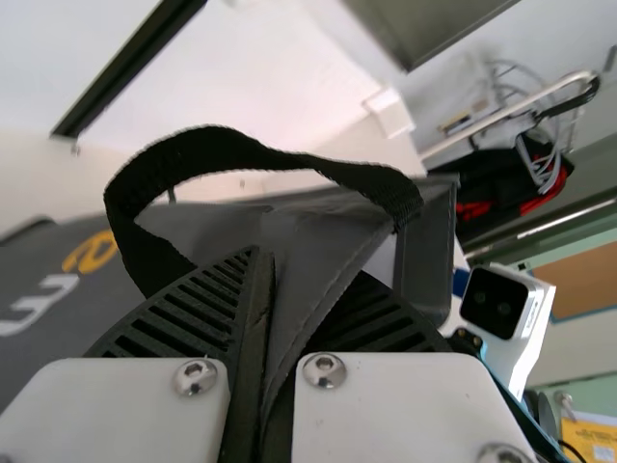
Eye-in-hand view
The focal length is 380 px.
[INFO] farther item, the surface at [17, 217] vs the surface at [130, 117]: the surface at [130, 117]
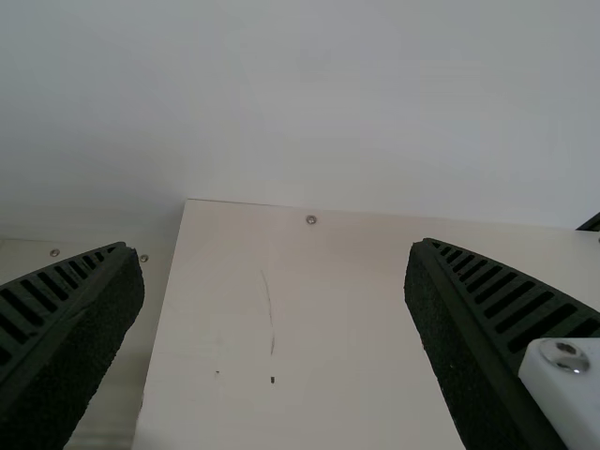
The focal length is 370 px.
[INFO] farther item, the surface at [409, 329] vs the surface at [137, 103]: the surface at [409, 329]
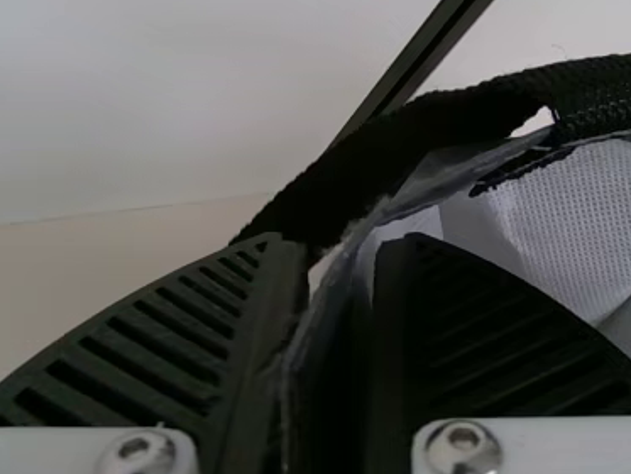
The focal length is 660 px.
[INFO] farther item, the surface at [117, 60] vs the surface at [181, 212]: the surface at [181, 212]
